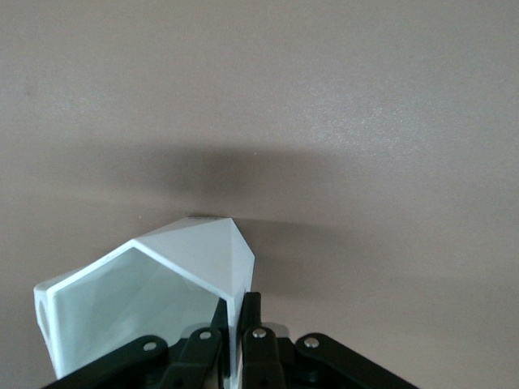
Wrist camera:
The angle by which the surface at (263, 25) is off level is 0°.
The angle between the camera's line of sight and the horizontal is 79°.
